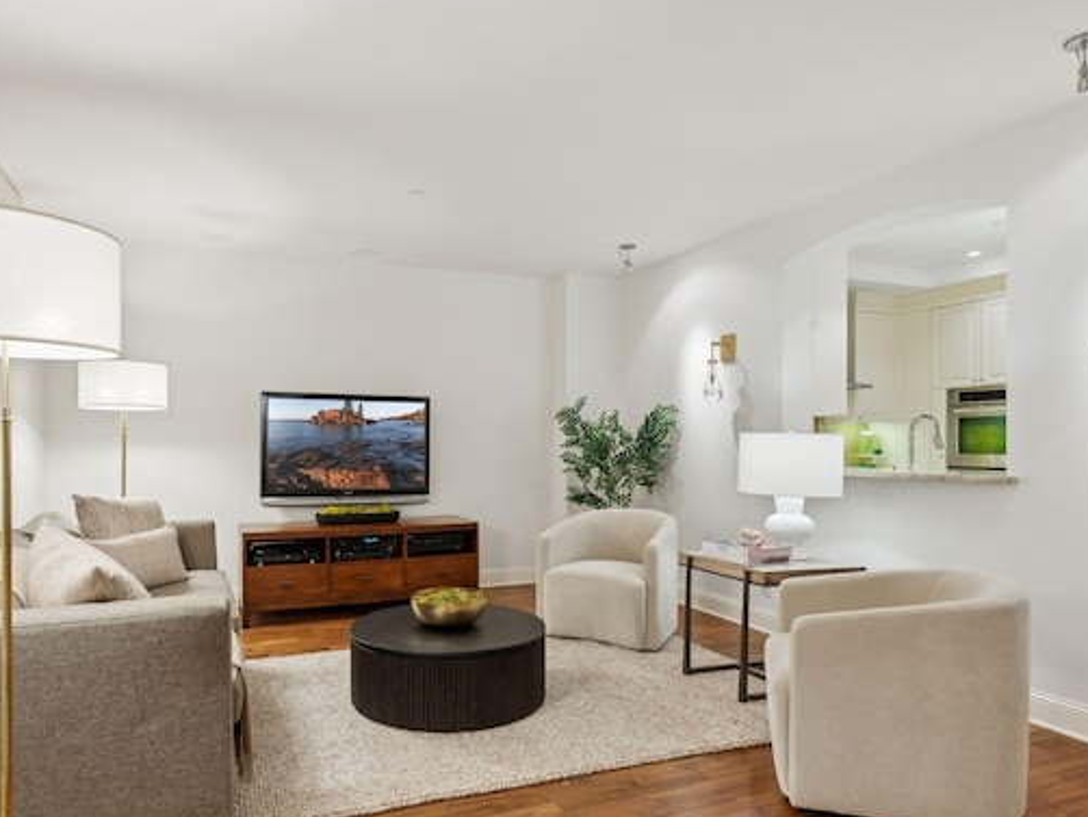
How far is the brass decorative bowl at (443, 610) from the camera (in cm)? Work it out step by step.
Edge pixels: (410, 603), (487, 603)
Real size ≈ 33.8 cm
Size in the image = 487 − 410 = 77 px
Focal length ≈ 730 px
Depth = focal length × real size / size in the image = 730 × 33.8 / 77 = 320.4 cm
